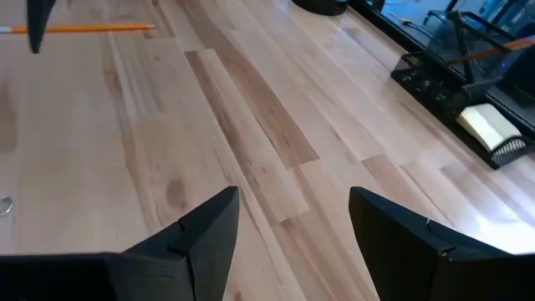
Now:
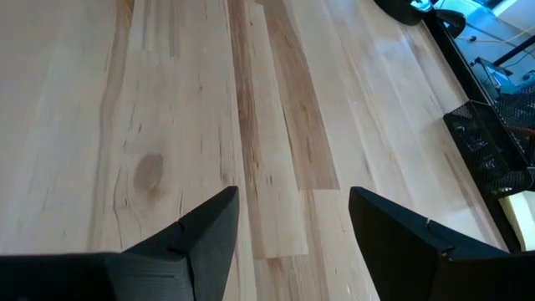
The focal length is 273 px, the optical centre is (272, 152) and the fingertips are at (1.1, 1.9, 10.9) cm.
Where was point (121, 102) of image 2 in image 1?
[138, 155]
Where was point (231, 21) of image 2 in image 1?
[193, 70]
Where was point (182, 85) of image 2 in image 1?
[176, 128]
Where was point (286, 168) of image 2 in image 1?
[272, 157]
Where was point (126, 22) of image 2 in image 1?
[122, 104]
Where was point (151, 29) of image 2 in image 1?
[140, 100]
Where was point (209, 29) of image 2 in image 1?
[180, 83]
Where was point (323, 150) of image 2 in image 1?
[297, 135]
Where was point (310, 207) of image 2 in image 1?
[300, 178]
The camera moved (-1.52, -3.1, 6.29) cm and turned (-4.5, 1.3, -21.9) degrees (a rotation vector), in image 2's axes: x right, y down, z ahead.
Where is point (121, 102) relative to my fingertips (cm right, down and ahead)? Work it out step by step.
Match in image 1: (138, 155)
Lens distortion: small
With the camera's turn undone = (138, 155) rotated by (4.5, -1.3, 21.9) degrees = (142, 81)
Disparity in x = 142 - 121 = 21 px
Pixels from centre = 142 - 272 = -130 px
Depth = (focal length * move right - pixels from centre * move ahead) / disparity = (273 * (-1.52) - (-130) * 6.29) / 21 = (-414.96 - (-817.7)) / 21 = 402.74 / 21 = 19.2 cm
Right of the camera = (x - centre x) * depth / focal length = (121 - 272) * 19.2 / 273 = -10.6 cm
Down from the camera = (y - centre y) * depth / focal length = (102 - 152) * 19.2 / 273 = -3.5 cm
From the fingertips = (right, down, depth) - fingertips = (-10.6, -3.5, 19.2) - (1.1, 1.9, 10.9) = (-11.7, -5.4, 8.3) cm
Between the fingers? no
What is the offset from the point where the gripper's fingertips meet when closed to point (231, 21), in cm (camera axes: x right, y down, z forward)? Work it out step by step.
Match in image 1: (193, 70)
Lens distortion: small
With the camera's turn undone = (193, 70) rotated by (4.5, -1.3, 21.9) degrees = (226, 20)
Disparity in x = 226 - 231 = -5 px, too small to triangulate
Depth by eye ~ 28.1 cm
Right of the camera = (x - centre x) * depth / focal length = (231 - 272) * 28.1 / 273 = -4.2 cm
Down from the camera = (y - centre y) * depth / focal length = (21 - 152) * 28.1 / 273 = -13.5 cm
From the fingertips = (right, down, depth) - fingertips = (-4.2, -13.5, 28.1) - (1.1, 1.9, 10.9) = (-5.3, -15.4, 17.2) cm
Between the fingers? no
